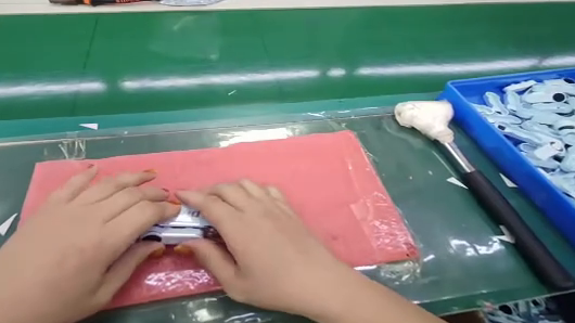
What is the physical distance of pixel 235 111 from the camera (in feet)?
1.46

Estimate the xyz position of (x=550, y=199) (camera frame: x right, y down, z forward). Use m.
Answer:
(0.262, 0.043, 0.415)

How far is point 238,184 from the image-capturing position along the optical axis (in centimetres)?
33.7

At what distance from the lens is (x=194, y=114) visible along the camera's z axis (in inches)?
16.86

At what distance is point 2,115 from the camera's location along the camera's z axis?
0.39 metres

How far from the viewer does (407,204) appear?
41.0 centimetres

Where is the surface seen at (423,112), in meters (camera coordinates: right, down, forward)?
(0.166, -0.081, 0.442)

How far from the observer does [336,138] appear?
0.43 m

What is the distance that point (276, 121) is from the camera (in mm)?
443

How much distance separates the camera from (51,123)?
389 millimetres

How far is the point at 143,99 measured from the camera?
0.43 metres
